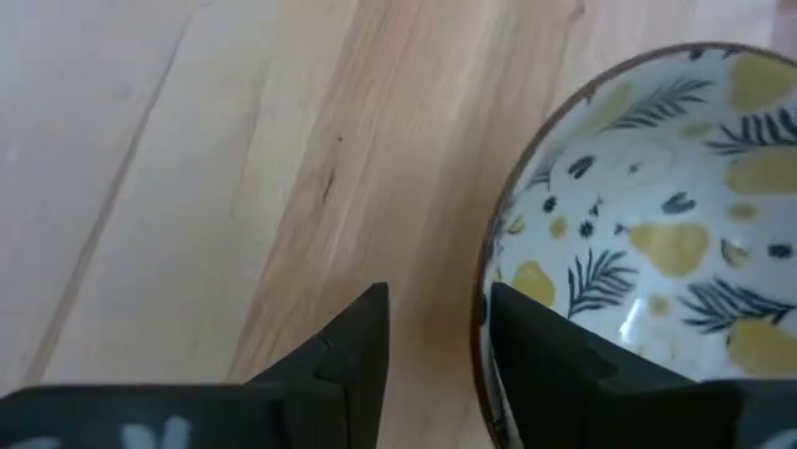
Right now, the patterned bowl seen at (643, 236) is 3 in from the gripper tips.
